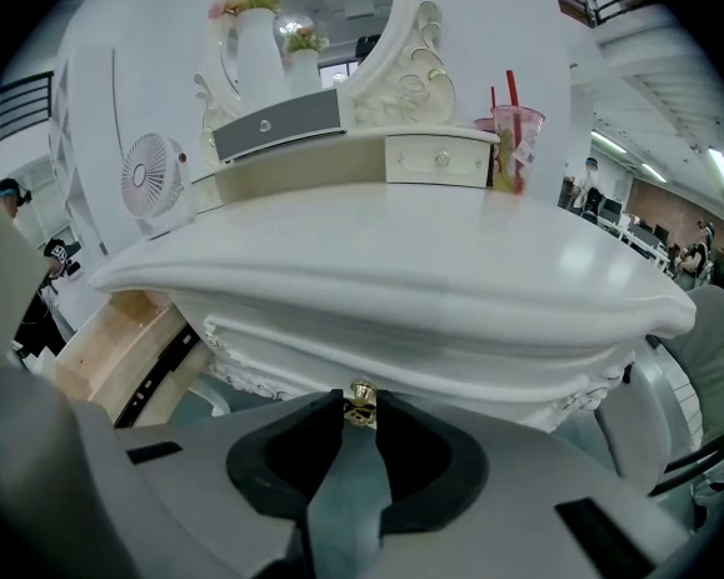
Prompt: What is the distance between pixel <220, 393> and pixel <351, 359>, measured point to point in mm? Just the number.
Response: 829

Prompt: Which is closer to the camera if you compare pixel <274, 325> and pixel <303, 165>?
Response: pixel <274, 325>

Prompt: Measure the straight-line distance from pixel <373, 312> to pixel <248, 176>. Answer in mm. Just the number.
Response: 463

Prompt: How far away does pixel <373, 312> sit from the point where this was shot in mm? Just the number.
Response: 63

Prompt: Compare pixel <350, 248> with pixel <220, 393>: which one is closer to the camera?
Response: pixel <350, 248>

